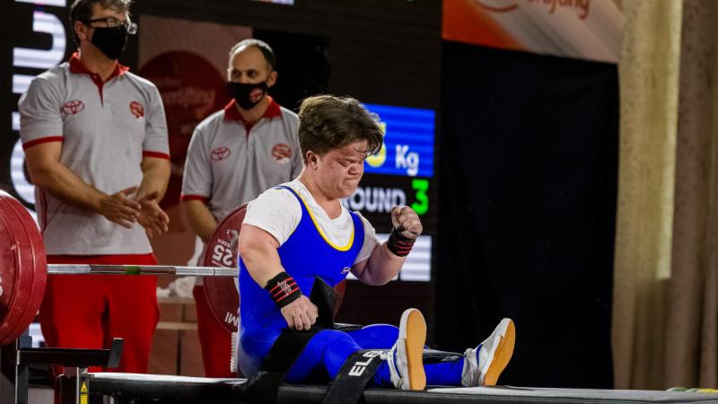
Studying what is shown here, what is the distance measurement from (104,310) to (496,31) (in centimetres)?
438

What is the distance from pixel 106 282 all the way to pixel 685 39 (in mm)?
5315

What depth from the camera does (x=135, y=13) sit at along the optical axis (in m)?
9.72

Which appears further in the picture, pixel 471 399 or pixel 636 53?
pixel 636 53

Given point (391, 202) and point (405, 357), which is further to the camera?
point (391, 202)

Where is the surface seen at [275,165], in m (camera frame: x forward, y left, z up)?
(9.91, 0.38, 0.17)

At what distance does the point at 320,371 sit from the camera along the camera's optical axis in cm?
605

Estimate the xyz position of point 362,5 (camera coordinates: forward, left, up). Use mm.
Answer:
(11062, -16, 1009)

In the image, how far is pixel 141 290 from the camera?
8836mm

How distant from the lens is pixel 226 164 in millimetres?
9828

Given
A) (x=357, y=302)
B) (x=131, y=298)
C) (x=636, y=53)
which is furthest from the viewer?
(x=636, y=53)

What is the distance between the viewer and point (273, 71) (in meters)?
10.2

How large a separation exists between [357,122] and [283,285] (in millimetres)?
728

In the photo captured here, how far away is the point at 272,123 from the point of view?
1001cm

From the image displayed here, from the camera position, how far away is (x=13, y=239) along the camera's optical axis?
20.1ft

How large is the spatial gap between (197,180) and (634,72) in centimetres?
459

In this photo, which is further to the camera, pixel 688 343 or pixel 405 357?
pixel 688 343

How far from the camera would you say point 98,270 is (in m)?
7.24

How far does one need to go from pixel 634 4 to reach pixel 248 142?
4385 millimetres

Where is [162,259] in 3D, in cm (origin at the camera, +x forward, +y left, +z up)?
(978, 89, -26)

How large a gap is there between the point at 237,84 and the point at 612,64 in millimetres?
3968

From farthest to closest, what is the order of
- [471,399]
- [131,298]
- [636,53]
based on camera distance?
[636,53]
[131,298]
[471,399]

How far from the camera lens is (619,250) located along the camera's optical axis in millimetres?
13656
